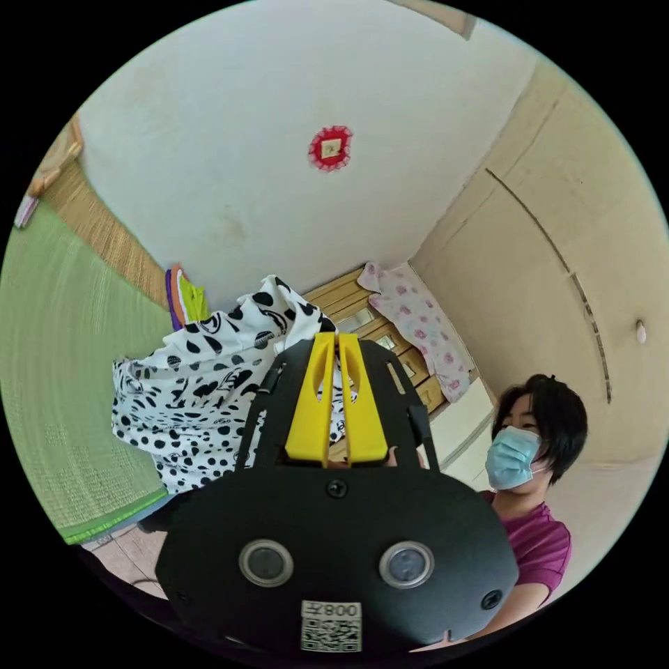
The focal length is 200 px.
* **3D distance between point [366, 247] and point [330, 183]:** 3.4 ft
* **3D distance between point [449, 239] and point [354, 304]:** 5.0 ft
* **3D distance between point [162, 322] and point [254, 225]:** 2.6 ft
* **distance from camera to point [162, 322]:** 2.2 ft
